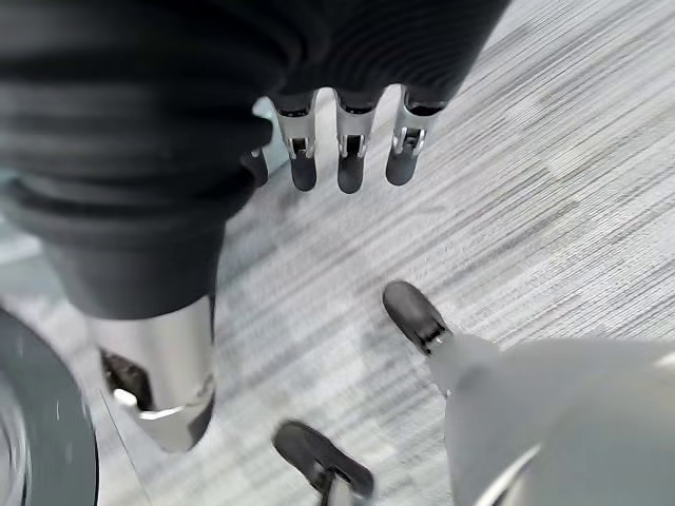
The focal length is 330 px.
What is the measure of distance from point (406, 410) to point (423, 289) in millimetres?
205

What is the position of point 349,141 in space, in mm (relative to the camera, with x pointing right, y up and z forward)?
(13, 57, 150)

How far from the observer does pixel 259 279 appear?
23.80 inches

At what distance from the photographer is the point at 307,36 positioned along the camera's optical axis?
2.34 inches

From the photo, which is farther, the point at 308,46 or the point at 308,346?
the point at 308,346

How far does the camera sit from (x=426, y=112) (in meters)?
0.121

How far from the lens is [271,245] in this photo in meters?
0.603

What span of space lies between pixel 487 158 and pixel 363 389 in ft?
1.452

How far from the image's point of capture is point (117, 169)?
1.67 inches

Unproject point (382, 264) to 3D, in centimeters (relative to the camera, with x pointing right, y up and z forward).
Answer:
(10.5, 0.9, 57.2)

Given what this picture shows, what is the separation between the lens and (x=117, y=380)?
5.7 centimetres

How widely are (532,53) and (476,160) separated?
0.209 meters

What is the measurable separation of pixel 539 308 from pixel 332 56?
596 mm

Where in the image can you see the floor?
(526, 190)

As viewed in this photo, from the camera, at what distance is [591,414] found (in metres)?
0.158

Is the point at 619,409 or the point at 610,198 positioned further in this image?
the point at 610,198

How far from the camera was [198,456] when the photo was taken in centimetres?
60.8

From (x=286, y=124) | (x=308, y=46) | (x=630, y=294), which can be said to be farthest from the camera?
(x=630, y=294)
